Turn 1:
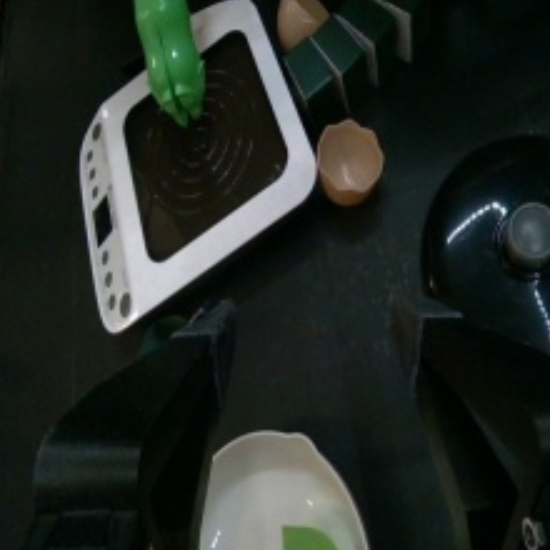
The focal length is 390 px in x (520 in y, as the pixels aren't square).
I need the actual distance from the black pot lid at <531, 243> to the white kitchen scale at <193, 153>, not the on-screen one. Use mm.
221
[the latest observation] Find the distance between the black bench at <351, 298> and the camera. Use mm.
254
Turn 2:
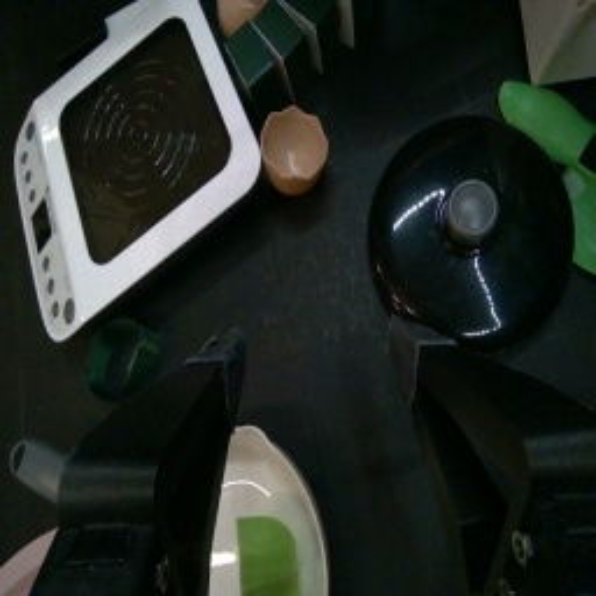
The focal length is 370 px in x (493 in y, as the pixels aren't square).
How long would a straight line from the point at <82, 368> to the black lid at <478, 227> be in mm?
270
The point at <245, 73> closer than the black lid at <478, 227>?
No.
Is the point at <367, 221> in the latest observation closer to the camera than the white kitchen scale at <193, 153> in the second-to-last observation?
Yes.
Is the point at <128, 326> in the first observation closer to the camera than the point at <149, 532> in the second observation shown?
No.
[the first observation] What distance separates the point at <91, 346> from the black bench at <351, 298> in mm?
205
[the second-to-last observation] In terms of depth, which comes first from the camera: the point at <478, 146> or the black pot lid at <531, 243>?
black pot lid at <531, 243>
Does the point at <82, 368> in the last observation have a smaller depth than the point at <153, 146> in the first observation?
Yes.
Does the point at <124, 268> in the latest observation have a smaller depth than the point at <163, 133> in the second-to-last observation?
Yes.
